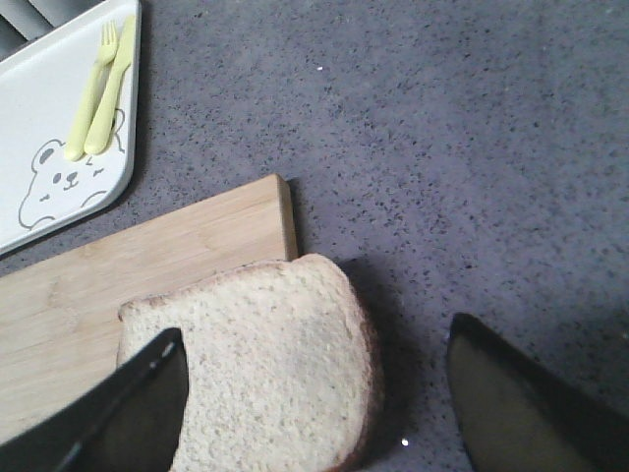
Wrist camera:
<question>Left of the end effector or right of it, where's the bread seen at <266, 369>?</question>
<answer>left</answer>
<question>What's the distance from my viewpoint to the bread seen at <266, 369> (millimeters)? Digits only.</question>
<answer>221</answer>
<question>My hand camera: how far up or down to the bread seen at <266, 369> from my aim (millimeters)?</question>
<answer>down by 68</answer>
